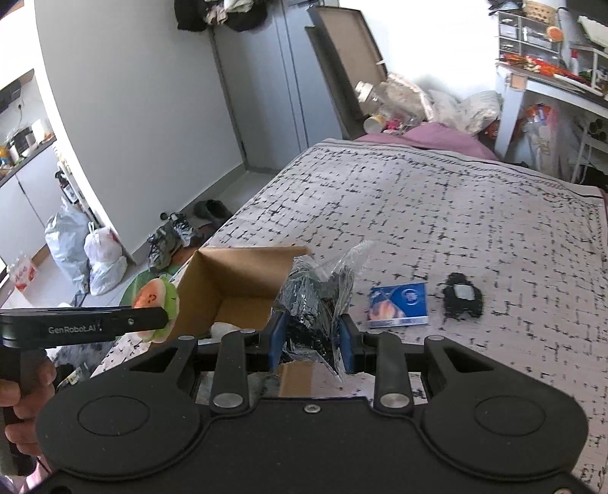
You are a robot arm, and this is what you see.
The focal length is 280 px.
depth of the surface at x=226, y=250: 34.0 centimeters.
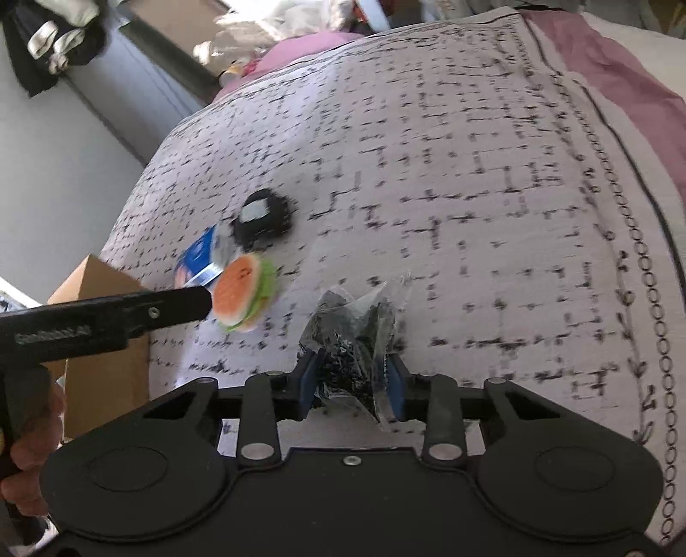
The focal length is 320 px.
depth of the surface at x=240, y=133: 43.0 centimeters.
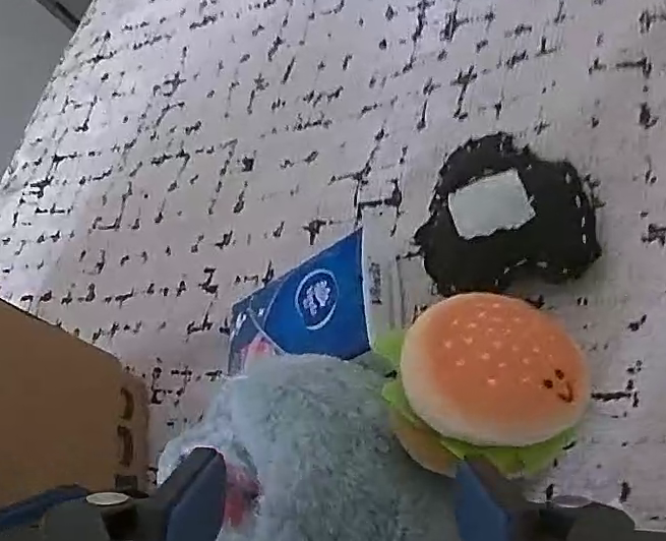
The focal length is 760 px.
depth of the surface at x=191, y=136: 42.4 centimeters.
